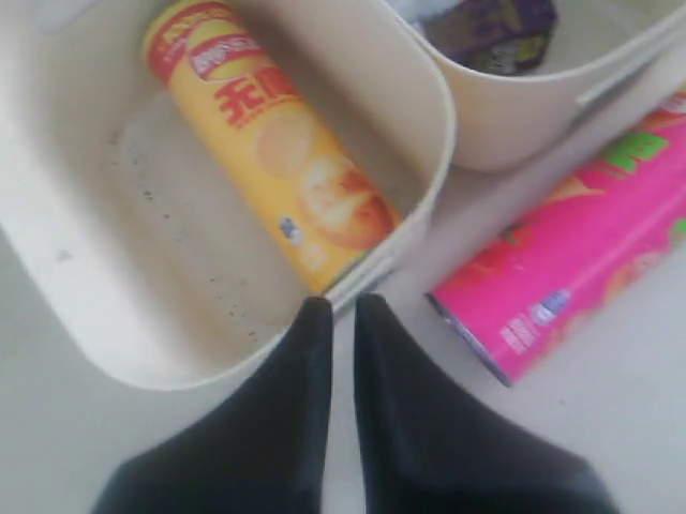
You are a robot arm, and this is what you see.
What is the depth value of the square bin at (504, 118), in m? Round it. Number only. 0.24
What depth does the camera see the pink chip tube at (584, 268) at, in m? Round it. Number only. 0.26
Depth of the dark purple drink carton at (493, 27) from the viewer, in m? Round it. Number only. 0.33
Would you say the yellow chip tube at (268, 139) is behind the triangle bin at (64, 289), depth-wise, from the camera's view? Yes.
